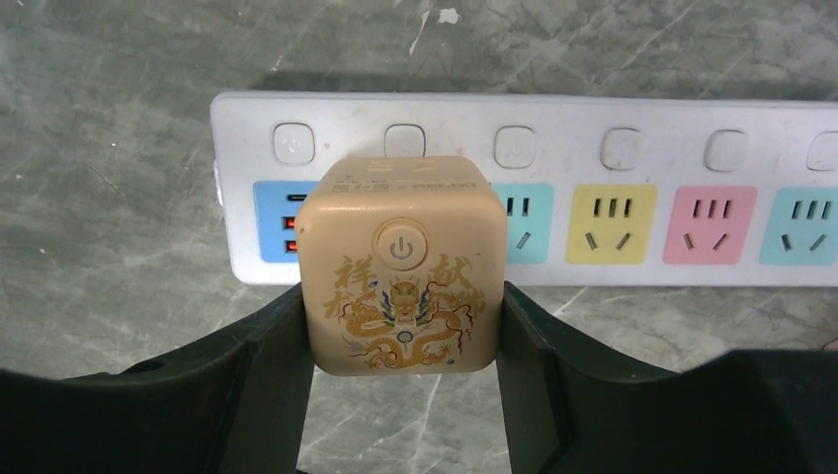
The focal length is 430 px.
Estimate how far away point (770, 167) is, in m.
0.17
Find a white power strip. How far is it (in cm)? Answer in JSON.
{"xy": [719, 219], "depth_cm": 17.6}
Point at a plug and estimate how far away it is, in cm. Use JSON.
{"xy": [399, 224], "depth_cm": 10.9}
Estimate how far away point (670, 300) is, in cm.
22.2
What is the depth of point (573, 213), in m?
0.17
